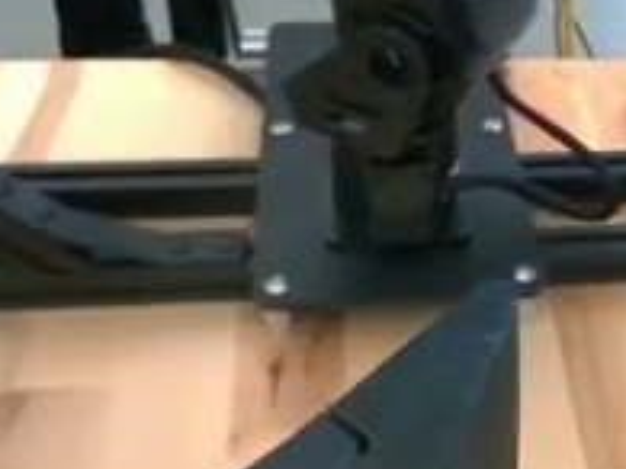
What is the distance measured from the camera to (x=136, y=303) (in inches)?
19.08

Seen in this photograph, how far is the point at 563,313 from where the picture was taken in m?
0.47

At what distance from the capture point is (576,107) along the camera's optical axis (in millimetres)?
576

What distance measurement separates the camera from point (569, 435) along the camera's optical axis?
16.56 inches

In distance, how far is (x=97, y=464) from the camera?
1.402 ft

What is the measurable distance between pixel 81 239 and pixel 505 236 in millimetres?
179

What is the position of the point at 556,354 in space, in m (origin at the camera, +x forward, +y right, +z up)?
(0.449, 0.107, -0.053)

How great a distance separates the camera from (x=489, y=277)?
0.45 metres

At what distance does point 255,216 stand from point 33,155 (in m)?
0.14

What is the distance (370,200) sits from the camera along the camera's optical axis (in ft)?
1.48

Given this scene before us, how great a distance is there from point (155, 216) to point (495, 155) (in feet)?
0.53

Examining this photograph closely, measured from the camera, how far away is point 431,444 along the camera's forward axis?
7.0 centimetres

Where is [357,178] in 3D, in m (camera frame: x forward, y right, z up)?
(0.451, 0.021, 0.024)

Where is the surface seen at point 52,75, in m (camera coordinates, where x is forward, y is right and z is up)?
(0.613, -0.138, 0.089)

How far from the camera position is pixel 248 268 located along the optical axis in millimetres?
477
